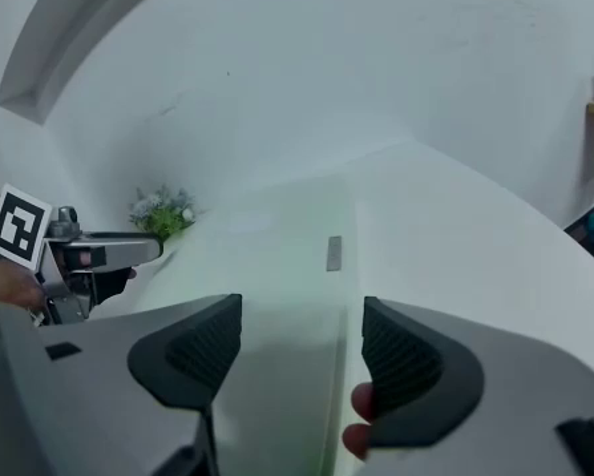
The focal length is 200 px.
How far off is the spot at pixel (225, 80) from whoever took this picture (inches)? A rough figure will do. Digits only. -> 13
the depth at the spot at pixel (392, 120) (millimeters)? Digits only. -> 371
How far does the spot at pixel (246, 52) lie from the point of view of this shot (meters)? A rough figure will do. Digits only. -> 0.30
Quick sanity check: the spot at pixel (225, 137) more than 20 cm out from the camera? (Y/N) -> Y
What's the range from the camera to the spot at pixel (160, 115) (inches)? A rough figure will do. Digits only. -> 15
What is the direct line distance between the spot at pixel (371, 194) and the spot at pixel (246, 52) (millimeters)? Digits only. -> 380
